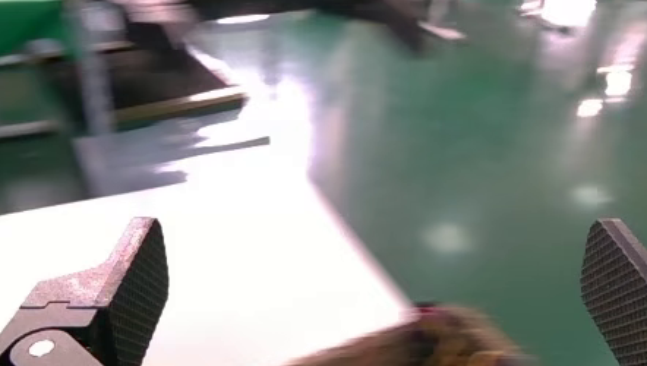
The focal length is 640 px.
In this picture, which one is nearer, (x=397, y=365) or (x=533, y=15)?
(x=397, y=365)

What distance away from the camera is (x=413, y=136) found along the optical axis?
8.494 ft

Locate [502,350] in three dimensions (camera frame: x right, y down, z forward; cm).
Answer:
(11.9, 11.2, 42.1)

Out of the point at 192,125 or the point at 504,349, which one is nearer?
the point at 504,349

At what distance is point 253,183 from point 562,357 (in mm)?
1011

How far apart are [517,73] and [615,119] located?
1.850ft

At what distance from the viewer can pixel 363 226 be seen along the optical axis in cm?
208.0

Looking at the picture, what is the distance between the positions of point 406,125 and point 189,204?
177.0cm

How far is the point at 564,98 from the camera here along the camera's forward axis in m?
2.917

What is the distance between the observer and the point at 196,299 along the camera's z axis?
833 millimetres

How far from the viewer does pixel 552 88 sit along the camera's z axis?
3019 mm

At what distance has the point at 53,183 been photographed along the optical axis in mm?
2170

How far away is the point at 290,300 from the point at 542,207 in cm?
156.8

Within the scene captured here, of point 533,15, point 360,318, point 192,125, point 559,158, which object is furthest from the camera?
point 533,15

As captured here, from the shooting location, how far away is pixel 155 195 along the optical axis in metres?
1.038

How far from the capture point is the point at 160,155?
1731mm

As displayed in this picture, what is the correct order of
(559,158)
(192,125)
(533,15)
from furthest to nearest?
(533,15)
(559,158)
(192,125)

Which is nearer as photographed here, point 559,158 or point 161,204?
point 161,204

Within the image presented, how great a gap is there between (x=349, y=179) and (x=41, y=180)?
3.489 ft

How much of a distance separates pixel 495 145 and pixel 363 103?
631mm

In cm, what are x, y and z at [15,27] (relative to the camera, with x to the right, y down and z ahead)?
(-62.5, -31.6, 130.5)

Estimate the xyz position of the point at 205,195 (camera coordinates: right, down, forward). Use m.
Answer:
(-0.190, 0.021, 1.035)

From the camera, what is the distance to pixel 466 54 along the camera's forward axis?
336.7 centimetres
